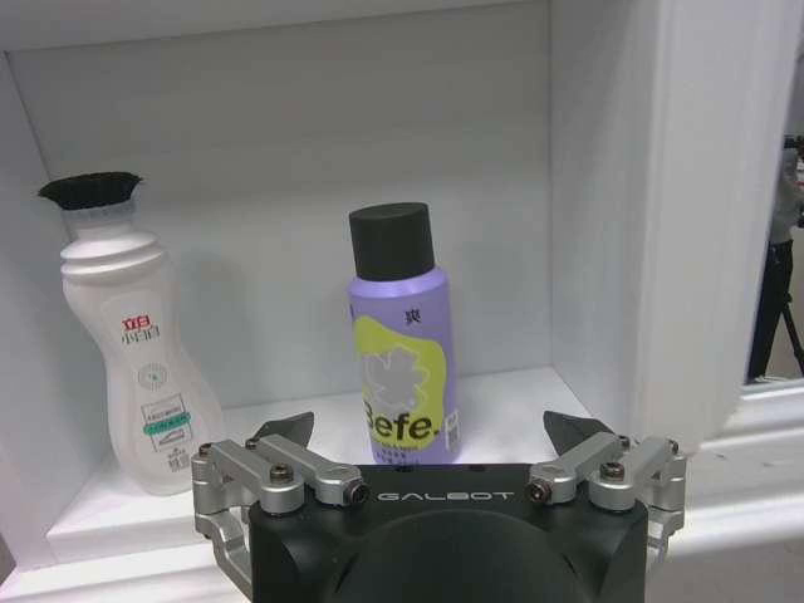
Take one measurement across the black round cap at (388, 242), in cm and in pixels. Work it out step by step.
Actual size: about 3.2 cm
Endpoints: (353, 247), (431, 237)
Size in the image = sqrt((431 - 353)^2 + (247 - 237)^2) = 79 px
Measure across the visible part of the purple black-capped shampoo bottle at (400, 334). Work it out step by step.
Actual size: about 4.1 cm
Endpoints: (355, 338), (450, 330)
Size in the image = sqrt((450 - 355)^2 + (338 - 330)^2) = 95 px
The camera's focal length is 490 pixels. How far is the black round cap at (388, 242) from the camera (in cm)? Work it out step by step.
Depth = focal length * actual size / size in the image = 490 * 3.2 / 79 = 19.8 cm
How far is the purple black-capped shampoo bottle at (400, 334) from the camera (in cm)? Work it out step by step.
Depth = focal length * actual size / size in the image = 490 * 4.1 / 95 = 21.1 cm
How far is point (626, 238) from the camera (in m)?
0.19
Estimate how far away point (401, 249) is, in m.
0.20
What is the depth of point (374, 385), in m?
0.21
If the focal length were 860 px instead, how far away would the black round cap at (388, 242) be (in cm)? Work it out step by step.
Depth = focal length * actual size / size in the image = 860 * 3.2 / 79 = 34.8 cm
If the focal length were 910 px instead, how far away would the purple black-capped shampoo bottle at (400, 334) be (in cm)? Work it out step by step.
Depth = focal length * actual size / size in the image = 910 * 4.1 / 95 = 39.3 cm
